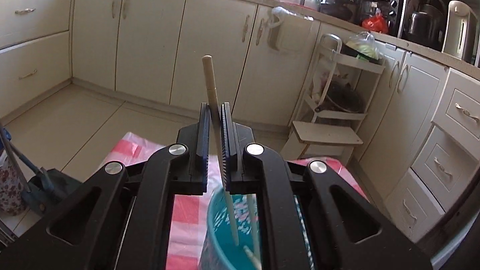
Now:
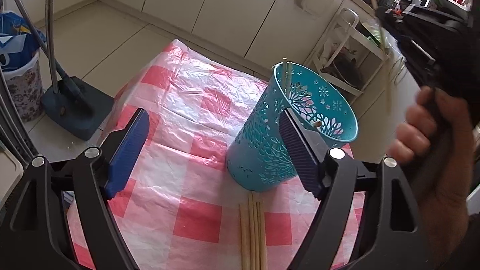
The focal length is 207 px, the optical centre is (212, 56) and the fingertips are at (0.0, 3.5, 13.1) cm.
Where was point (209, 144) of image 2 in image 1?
[173, 263]
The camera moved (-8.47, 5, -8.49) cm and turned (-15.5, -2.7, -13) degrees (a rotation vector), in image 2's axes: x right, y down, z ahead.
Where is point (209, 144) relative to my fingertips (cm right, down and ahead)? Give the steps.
In image 1: (173, 263)
Lens distortion: too large to triangulate
Estimated depth ≈ 29.7 cm
Right of the camera ≈ -0.4 cm
Down from the camera ≈ 13.5 cm
Offset = (right, down, depth) - fingertips = (-0.4, 13.5, 29.7) - (0.0, 3.5, 13.1) = (-0.4, 10.0, 16.6) cm
If I closed now, would that point be between the fingertips? no
